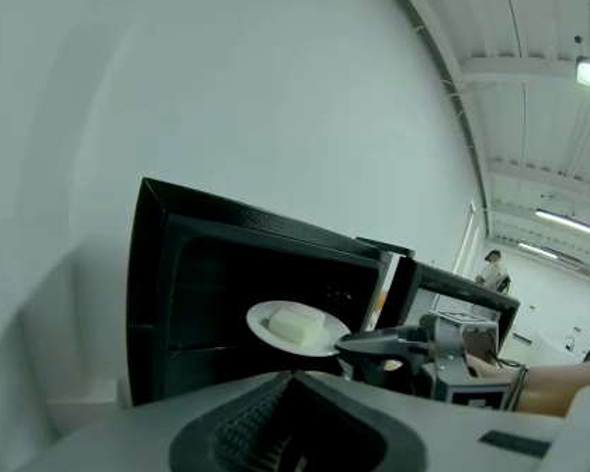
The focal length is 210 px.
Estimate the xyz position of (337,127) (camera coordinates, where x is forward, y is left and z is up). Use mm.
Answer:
(863, -179, 465)

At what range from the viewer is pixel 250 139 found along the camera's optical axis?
66.2cm

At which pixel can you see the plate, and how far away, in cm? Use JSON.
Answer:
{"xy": [326, 346], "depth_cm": 23.1}

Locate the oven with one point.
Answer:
(195, 276)

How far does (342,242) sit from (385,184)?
1.037 m

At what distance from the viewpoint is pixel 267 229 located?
187mm

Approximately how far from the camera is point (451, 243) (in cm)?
235.2

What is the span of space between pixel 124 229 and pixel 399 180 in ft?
4.489

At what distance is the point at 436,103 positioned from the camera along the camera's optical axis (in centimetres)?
139.6

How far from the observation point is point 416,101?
47.82 inches

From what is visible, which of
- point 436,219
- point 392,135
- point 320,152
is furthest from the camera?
point 436,219

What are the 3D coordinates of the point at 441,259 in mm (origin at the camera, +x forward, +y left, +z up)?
(2209, -1733, -226)

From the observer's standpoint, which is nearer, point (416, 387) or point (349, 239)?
point (416, 387)

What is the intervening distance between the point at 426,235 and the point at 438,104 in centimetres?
109.8

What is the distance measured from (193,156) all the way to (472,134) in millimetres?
2757

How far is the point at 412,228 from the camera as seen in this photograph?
147.3 cm

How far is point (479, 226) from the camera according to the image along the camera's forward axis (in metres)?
3.453

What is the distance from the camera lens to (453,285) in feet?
1.066

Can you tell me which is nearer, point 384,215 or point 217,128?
point 217,128
